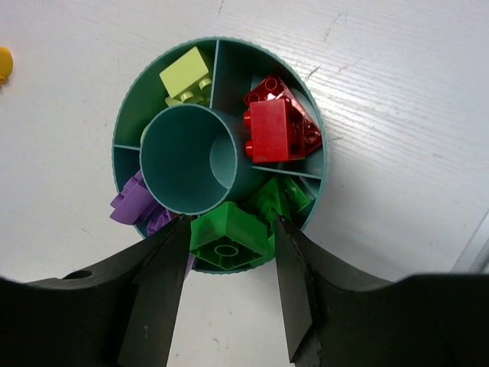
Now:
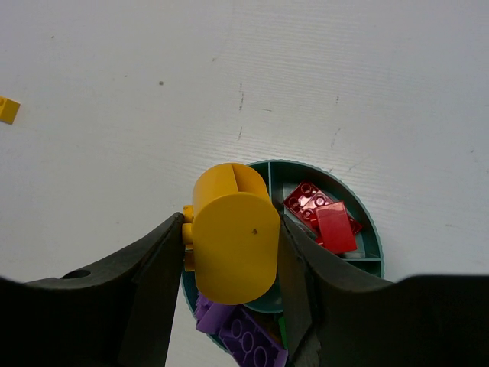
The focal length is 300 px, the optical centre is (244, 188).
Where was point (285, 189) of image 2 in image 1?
[252, 84]
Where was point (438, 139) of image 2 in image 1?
[462, 43]
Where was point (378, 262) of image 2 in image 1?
[318, 181]
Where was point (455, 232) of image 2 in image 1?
[442, 165]
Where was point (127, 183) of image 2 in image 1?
[95, 57]
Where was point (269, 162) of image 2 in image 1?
[218, 40]
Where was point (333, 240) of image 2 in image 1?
[263, 146]
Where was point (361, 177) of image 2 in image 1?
[351, 83]
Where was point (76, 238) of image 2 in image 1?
[45, 113]
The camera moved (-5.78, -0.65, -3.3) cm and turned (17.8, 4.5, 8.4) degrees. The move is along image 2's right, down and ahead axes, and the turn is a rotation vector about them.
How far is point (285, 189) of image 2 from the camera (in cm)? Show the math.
In image 1: (252, 84)
Lens distortion: small
Corrected for the turn = (252, 84) rotated by (-17.8, -4.5, -8.4) degrees = (221, 182)
Parallax in x = 221 - 285 = -64 px
Pixels from centre = 221 - 244 = -23 px
Depth = (focal length × move right - pixels from centre × move ahead) / parallax = (300 × (-5.78) - (-23) × (-3.3)) / (-64) = (-1734 - 75.9) / (-64) = -1809.9 / (-64) = 28.3 cm
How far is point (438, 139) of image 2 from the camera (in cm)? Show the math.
In image 1: (462, 43)
Lens distortion: small
Corrected for the turn = (462, 43) rotated by (-17.8, -4.5, -8.4) degrees = (395, 126)
Parallax in x = 395 - 438 = -43 px
Pixels from centre = 395 - 244 = 151 px
Depth = (focal length × move right - pixels from centre × move ahead) / parallax = (300 × (-5.78) - 151 × (-3.3)) / (-43) = (-1734 - (-498.3)) / (-43) = -1235.7 / (-43) = 28.7 cm
